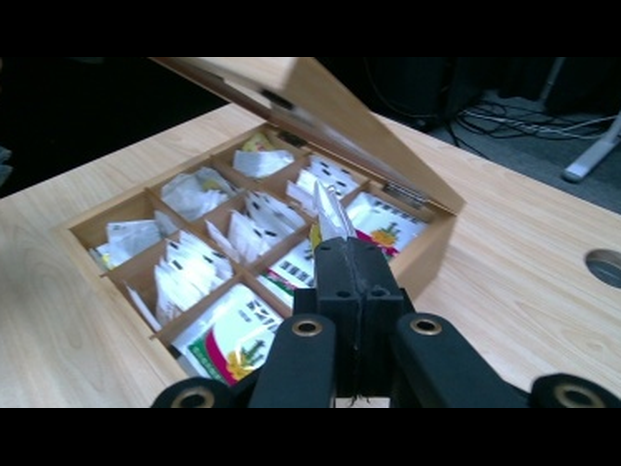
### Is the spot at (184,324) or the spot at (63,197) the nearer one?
The spot at (184,324)

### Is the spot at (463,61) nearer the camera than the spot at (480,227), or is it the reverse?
The spot at (480,227)

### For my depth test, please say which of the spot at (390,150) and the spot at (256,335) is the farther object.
The spot at (256,335)

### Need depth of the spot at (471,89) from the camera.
Approx. 184.4 cm

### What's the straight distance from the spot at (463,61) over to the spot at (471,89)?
Approx. 27.8 cm

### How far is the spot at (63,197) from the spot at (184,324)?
Approx. 31.3 cm

